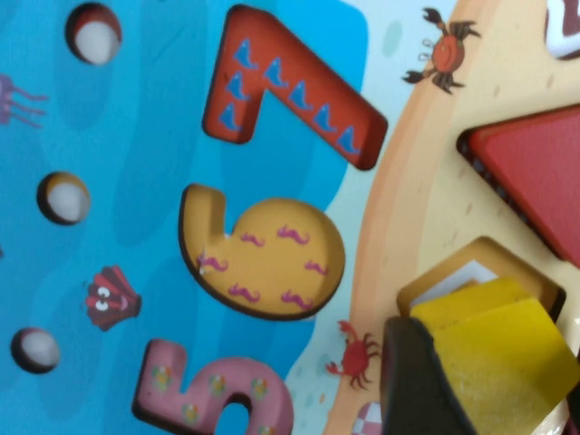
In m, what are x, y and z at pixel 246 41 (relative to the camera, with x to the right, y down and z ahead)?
(-0.009, -0.037, 0.114)

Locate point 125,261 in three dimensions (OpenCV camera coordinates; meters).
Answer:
(-0.038, 0.009, 0.125)

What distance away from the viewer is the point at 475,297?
0.374ft

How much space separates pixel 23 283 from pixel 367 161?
0.083 m

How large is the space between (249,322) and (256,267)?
0.013 m

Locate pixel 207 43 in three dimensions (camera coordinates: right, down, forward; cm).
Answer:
(-1.7, -3.7, 11.3)

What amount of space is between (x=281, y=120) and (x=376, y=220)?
1.16 inches

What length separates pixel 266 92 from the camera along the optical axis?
0.376 feet

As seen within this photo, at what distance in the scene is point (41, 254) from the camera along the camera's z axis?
0.126 meters

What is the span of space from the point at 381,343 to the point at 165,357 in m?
0.051

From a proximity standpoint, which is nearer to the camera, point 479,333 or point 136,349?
point 479,333

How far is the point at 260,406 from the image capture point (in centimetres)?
13.3

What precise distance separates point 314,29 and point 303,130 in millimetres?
20

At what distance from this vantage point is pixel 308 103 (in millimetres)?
116

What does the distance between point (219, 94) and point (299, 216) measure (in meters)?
0.031

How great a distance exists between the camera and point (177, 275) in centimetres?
12.5

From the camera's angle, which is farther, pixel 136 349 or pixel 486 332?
pixel 136 349

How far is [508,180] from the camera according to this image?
0.361 feet

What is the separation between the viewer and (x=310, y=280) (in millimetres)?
125

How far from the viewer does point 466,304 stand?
113mm
